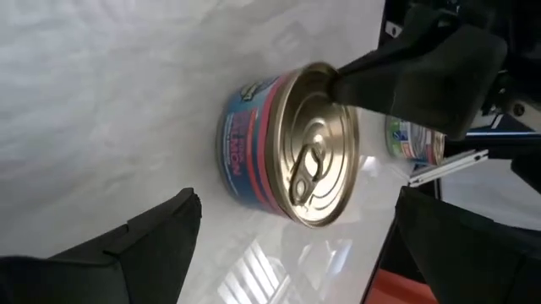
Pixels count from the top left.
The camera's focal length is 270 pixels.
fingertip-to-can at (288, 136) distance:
1.1 inches
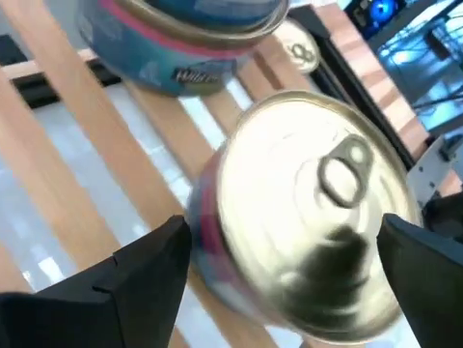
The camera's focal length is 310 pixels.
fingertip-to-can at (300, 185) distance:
0.8 inches
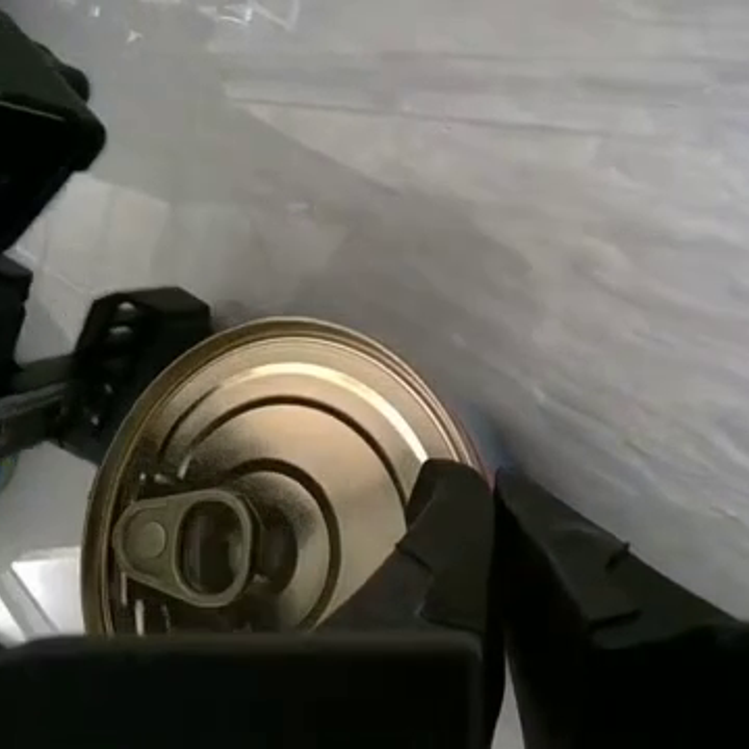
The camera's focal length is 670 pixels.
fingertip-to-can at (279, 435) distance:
1.8 inches
